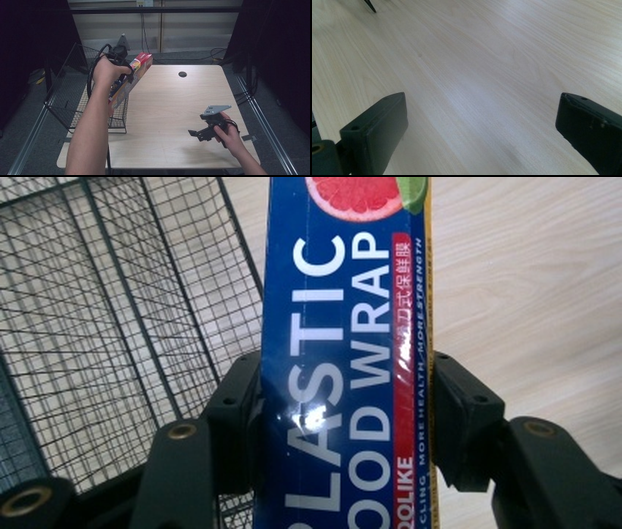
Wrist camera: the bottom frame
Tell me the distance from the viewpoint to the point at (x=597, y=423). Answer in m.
0.359 m
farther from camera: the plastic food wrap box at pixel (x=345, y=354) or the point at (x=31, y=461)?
the point at (x=31, y=461)
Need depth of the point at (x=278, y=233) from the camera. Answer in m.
0.092 m
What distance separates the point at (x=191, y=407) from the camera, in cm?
32.9 cm
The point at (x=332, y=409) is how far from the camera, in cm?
8.3 cm
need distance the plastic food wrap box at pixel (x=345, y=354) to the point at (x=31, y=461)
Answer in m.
0.386 m
